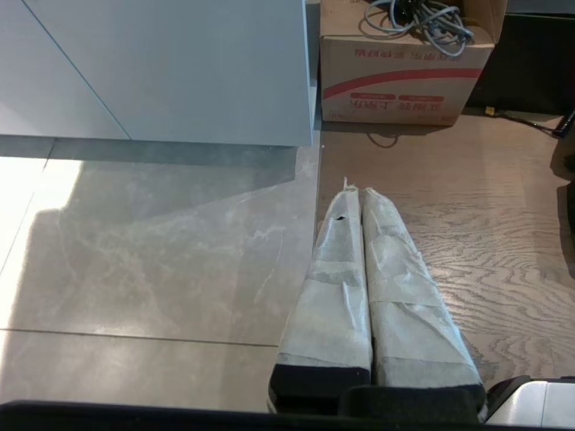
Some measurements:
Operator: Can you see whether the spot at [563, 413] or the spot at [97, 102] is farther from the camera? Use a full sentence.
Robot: In terms of distance to the camera, between the spot at [563, 413] and the spot at [97, 102] the larger belongs to the spot at [97, 102].
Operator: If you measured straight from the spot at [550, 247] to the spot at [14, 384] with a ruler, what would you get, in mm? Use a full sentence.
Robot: Measured in 3D, the distance from the spot at [550, 247] to the spot at [14, 384] is 1034 millimeters.
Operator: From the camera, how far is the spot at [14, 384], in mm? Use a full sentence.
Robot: In this image, the depth of the spot at [14, 384] is roughly 723 millimeters.
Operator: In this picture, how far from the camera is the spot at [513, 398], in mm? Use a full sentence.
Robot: The spot at [513, 398] appears at a camera distance of 401 millimeters.
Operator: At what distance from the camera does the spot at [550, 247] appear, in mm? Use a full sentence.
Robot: Measured from the camera, the spot at [550, 247] is 715 millimeters away.
